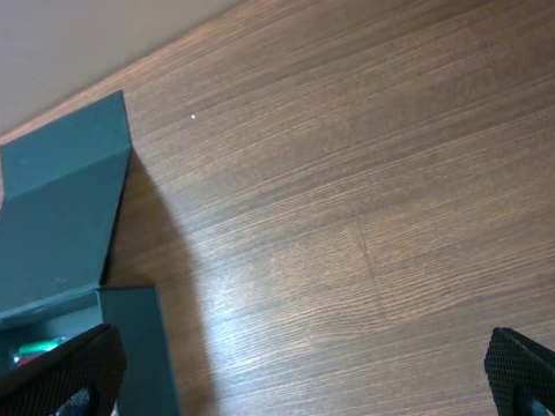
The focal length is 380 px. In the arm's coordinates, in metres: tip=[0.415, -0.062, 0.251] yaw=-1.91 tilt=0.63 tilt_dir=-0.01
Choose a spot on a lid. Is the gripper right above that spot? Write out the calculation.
Lid: at (38, 265)
Going straight down, the gripper lands at: (373, 290)
Error right in the image ≈ -0.332 m
Error up in the image ≈ 0.021 m
Image right, in the arm's axes = (cos(yaw), sin(yaw)) = (cos(-1.91), sin(-1.91)) = (-0.333, -0.943)
Image up, in the arm's axes = (-sin(yaw), cos(yaw)) = (0.943, -0.333)
Move = error right * image right + error up * image up = -0.332 * (-0.333, -0.943) + 0.021 * (0.943, -0.333) = (0.130, 0.306) m
New position = tip + move = (0.415, -0.062) + (0.130, 0.306) = (0.545, 0.244) m
Length of the move = sqrt(0.130^2 + 0.306^2) = 0.332 m
Lined up (within 0.02 m)? 0.332 >= 0.02, so no
